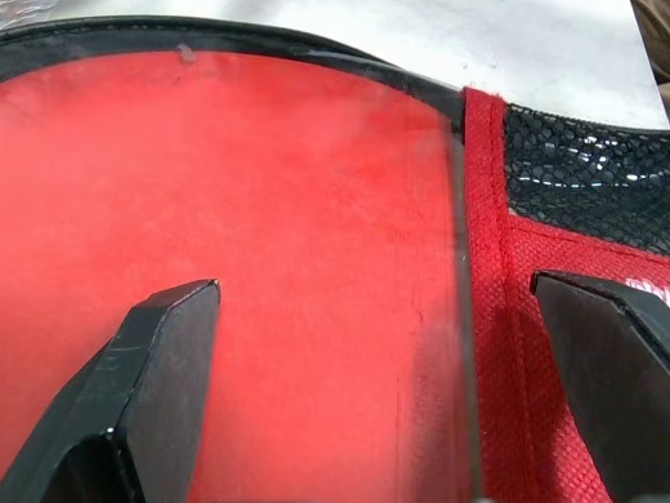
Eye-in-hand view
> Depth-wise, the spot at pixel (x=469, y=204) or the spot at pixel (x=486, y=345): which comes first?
The spot at pixel (x=486, y=345) is closer.
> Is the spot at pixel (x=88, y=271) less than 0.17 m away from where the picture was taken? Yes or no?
Yes.
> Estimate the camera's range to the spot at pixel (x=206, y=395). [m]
Looks like 0.093 m.
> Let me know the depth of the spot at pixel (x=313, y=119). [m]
Roughly 0.141 m.
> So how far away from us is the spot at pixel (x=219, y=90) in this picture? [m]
It's roughly 0.145 m from the lens.
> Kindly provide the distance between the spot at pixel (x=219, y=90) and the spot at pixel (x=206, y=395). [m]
roughly 0.090 m
